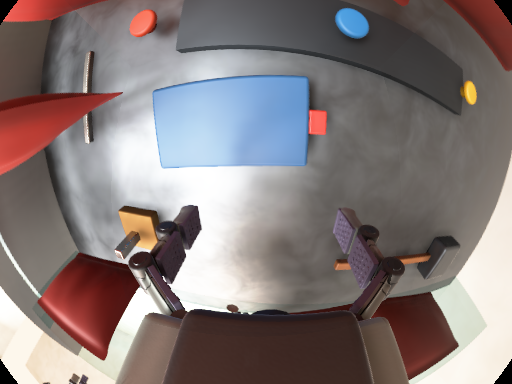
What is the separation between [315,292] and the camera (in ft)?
0.999

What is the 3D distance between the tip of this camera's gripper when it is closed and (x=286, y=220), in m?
0.106

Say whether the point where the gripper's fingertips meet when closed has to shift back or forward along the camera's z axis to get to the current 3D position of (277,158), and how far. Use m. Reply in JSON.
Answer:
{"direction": "forward", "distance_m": 0.038}

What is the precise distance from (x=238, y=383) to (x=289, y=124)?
0.572 ft

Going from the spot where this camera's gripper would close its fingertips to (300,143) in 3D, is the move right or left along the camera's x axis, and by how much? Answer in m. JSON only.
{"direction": "right", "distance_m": 0.033}

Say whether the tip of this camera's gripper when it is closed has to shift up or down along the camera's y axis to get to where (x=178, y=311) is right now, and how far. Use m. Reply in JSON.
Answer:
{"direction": "down", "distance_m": 0.017}

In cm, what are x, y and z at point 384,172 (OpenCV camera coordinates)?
(16.9, -2.6, 20.1)

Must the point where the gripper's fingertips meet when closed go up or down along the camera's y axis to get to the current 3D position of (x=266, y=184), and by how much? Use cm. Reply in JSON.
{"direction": "up", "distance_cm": 3.0}

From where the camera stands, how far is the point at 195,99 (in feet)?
0.510

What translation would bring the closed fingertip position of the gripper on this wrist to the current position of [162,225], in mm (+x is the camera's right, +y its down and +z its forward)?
(-70, 1, -31)

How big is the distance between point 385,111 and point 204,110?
20.7cm

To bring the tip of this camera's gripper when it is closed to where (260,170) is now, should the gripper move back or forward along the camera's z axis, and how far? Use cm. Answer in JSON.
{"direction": "forward", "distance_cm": 7.4}

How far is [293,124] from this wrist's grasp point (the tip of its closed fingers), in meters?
0.090

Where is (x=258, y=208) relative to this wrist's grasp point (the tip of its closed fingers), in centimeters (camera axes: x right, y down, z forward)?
(-0.6, 0.0, 9.5)

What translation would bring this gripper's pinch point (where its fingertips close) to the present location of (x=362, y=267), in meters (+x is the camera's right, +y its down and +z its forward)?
(0.051, 0.022, -0.052)

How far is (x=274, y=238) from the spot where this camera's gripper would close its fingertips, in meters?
0.123

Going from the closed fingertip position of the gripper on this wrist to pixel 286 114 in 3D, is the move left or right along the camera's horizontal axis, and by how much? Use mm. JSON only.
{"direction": "right", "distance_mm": 19}

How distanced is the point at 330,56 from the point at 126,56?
0.252 metres

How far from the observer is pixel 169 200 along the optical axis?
0.237 meters

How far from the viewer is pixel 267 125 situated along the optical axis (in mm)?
163
